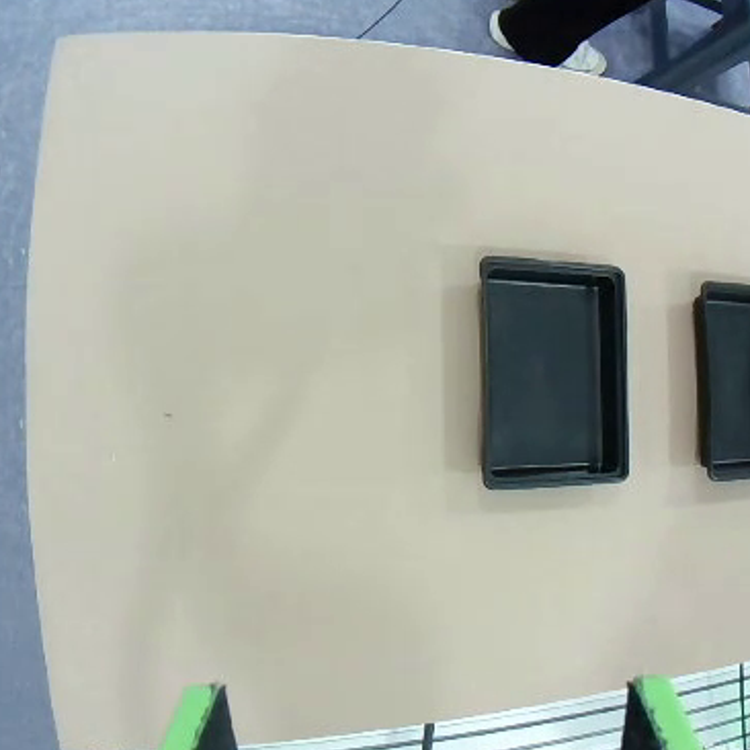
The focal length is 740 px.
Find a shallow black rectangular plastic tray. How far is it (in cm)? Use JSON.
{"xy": [554, 316], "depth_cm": 63.5}
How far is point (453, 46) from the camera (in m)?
1.471
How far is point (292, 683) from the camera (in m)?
0.588
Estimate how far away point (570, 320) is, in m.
0.640
